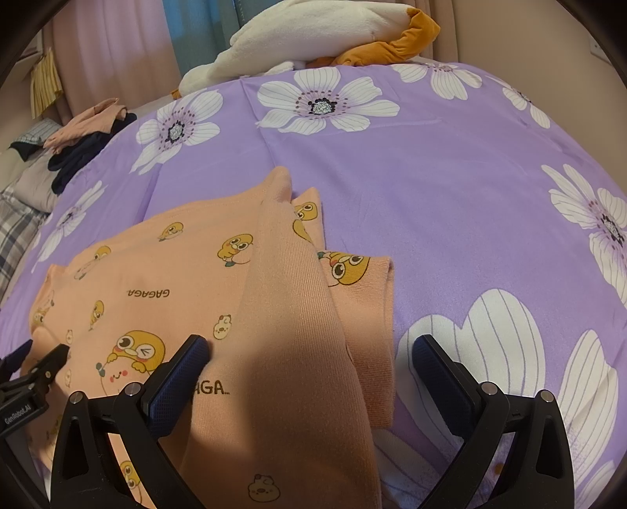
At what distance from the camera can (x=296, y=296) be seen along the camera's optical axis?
0.285ft

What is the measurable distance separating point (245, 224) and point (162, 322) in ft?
0.261

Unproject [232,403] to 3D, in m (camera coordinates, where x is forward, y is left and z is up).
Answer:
(0.071, 0.028, -0.046)

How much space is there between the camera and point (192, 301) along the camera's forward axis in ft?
0.398

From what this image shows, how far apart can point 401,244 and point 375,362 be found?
79 mm

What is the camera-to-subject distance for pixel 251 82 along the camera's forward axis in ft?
1.145

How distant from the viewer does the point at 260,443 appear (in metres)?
0.062

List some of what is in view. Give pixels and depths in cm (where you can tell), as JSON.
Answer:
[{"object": "plain ribbed band", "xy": [290, 313]}, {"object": "sleeve", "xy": [364, 297], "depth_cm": 9.4}]

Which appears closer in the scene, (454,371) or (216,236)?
(454,371)

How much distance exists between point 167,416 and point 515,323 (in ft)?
0.526

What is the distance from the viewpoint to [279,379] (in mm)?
73

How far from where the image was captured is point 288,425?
0.210ft

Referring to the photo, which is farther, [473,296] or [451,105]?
[451,105]

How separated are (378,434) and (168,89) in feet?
4.952

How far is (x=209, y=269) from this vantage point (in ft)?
0.431

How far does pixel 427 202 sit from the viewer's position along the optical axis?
0.158m

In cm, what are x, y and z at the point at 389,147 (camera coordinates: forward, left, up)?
(22.3, -8.0, 12.9)

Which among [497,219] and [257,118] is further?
[257,118]
